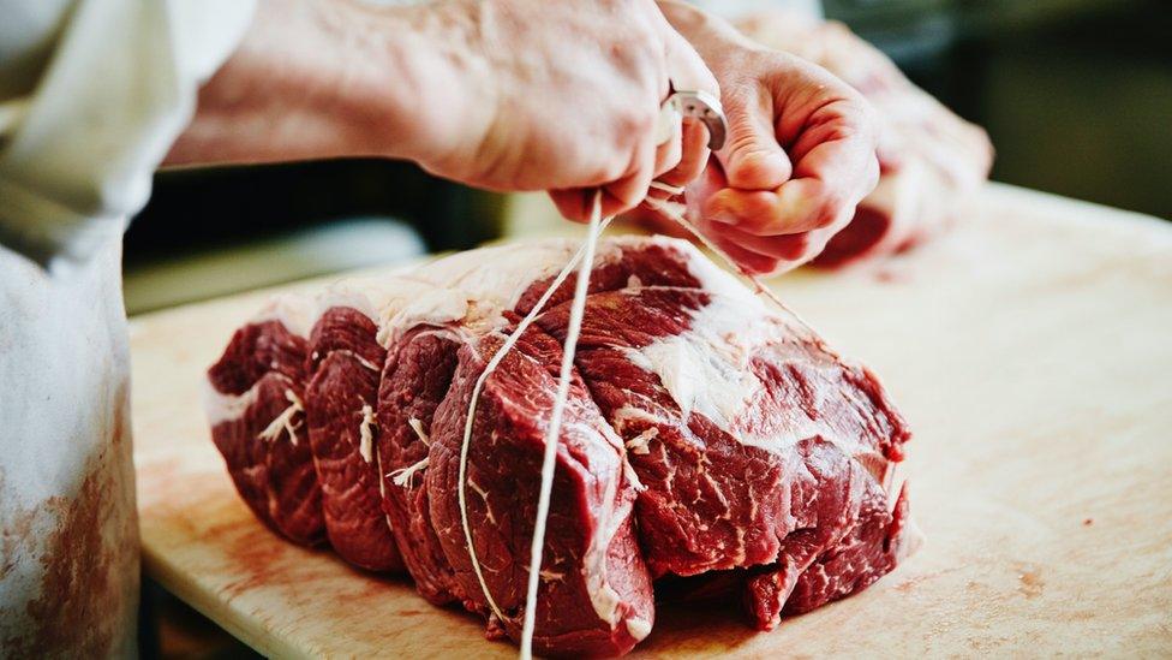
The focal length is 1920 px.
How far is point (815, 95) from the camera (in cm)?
85.8
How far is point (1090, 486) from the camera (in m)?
0.942
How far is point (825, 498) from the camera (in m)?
0.803
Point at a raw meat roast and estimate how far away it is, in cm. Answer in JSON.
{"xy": [631, 440], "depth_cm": 78.9}
